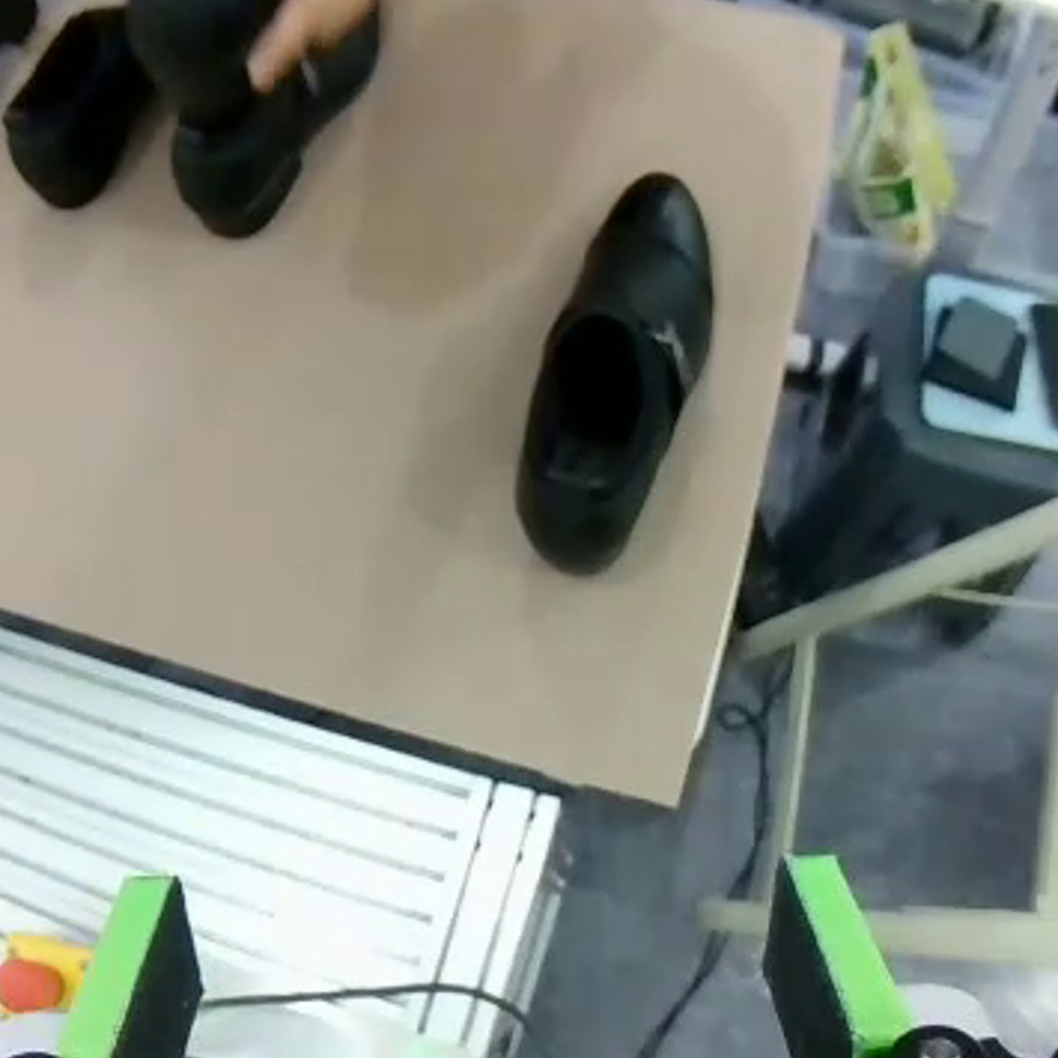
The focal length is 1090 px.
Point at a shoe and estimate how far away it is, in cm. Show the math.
Location: (627, 350)
Edge pixels: (545, 342), (684, 402)
Apparent size = sqrt((684 - 545)^2 + (402 - 342)^2) = 151 px
Physical size ≈ 8.4 cm
Distance from the camera = focal length * physical size / apparent size = 1090 * 8.4 / 151 = 60.6 cm
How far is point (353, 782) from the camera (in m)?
0.75
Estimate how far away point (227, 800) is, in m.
0.76
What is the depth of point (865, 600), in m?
1.19
